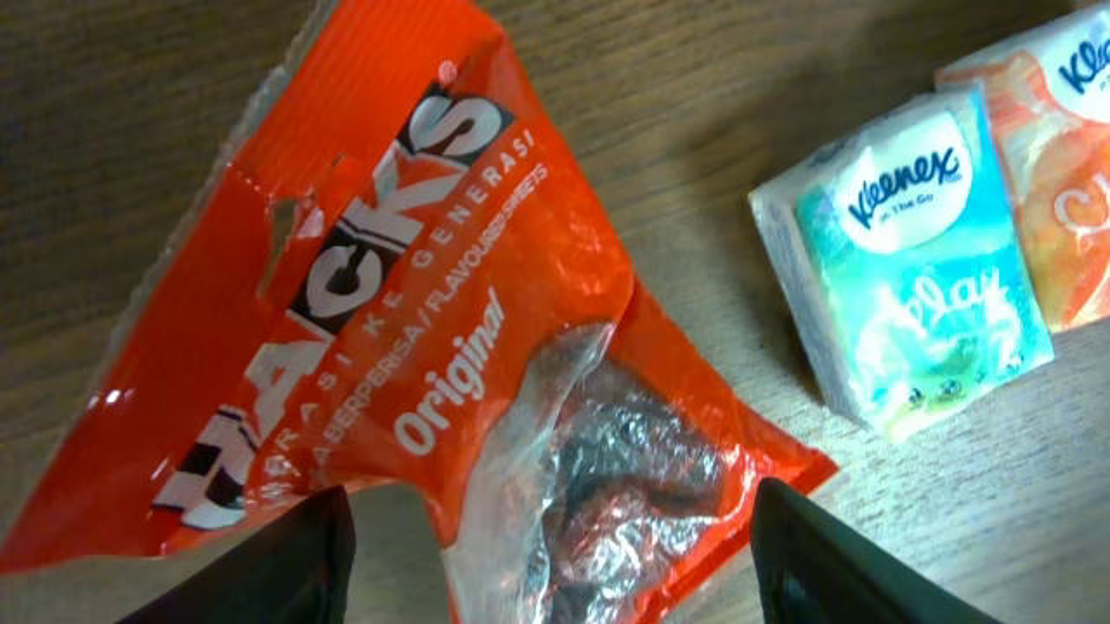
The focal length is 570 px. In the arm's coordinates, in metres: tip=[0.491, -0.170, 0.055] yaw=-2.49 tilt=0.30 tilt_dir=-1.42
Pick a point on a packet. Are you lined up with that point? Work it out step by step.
Packet: pixel (885, 222)
Where the gripper would land: (538, 467)
Error right in the image ≈ 0.080 m
Error up in the image ≈ 0.049 m
Image right, in the arm's axes = (cos(yaw), sin(yaw)) = (cos(-2.49), sin(-2.49)) = (-0.795, -0.606)
Image up, in the arm's axes = (-sin(yaw), cos(yaw)) = (0.606, -0.795)
Move = error right × image right + error up × image up = 0.080 × (-0.795, -0.606) + 0.049 × (0.606, -0.795) = (-0.034, -0.087) m
Goal = tip + move = (0.491, -0.170) + (-0.034, -0.087) = (0.457, -0.257) m
Distance to move = √((-0.034)² + (-0.087)²) = 0.093 m
Lined up (within 0.02 m)? 0.093 ≥ 0.02, so no
